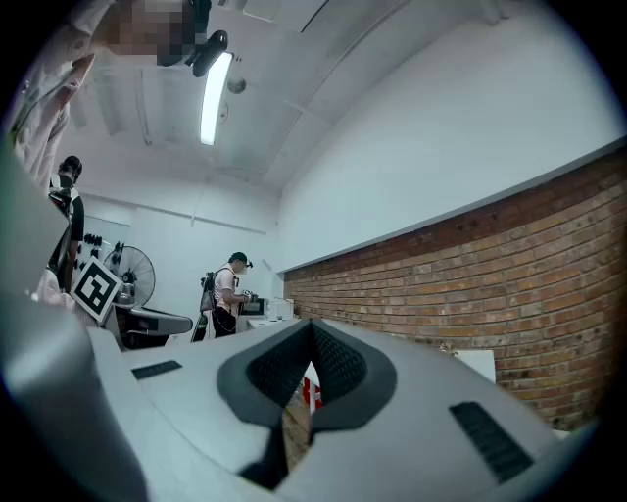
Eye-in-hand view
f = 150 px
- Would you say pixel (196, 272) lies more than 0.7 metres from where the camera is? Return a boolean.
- True
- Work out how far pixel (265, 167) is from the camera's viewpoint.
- 2.41 metres.
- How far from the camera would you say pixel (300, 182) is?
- 2.20 metres.
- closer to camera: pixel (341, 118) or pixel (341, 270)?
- Pixel (341, 270).
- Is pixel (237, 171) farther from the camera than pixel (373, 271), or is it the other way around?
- Pixel (237, 171).
